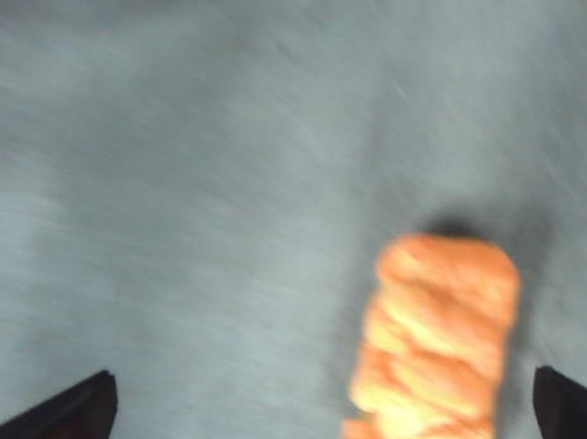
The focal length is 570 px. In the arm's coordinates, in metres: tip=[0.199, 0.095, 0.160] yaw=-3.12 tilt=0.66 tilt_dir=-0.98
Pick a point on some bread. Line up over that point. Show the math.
Bread: pixel (431, 372)
Going straight down, the gripper lands at: (428, 372)
Error right in the picture ≈ 0.001 m
Error up in the picture ≈ 0.000 m
Picture right, in the arm's axes = (cos(yaw), sin(yaw)) = (cos(-3.12), sin(-3.12)) = (-1.000, -0.022)
Picture up, in the arm's axes = (-sin(yaw), cos(yaw)) = (0.022, -1.000)
Move = error right × picture right + error up × picture up = 0.001 × (-1.000, -0.022) + 0.000 × (0.022, -1.000) = (-0.001, 0.000) m
Goal = tip + move = (0.199, 0.095) + (-0.001, 0.000) = (0.198, 0.095) m
Length of the move = √((-0.001)² + 0.000²) = 0.001 m
Lined up already (within 0.02 m)? 0.001 < 0.02, so yes
